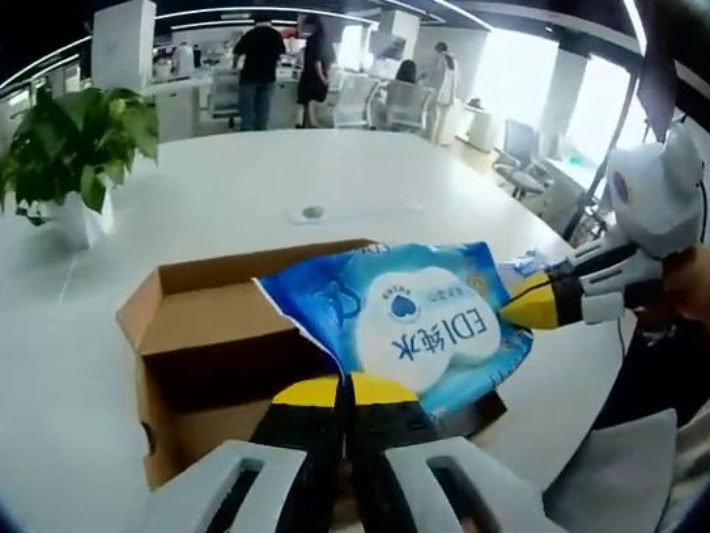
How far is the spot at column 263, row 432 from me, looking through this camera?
6.7 cm.
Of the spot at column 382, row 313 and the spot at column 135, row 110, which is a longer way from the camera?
The spot at column 135, row 110.
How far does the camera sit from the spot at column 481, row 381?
14.3 cm.
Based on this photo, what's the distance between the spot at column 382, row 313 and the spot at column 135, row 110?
55.1 cm.
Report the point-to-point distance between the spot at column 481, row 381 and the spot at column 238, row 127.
306.2 cm.
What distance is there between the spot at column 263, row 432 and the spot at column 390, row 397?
4.5 cm.
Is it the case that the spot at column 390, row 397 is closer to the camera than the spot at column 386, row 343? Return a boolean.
True
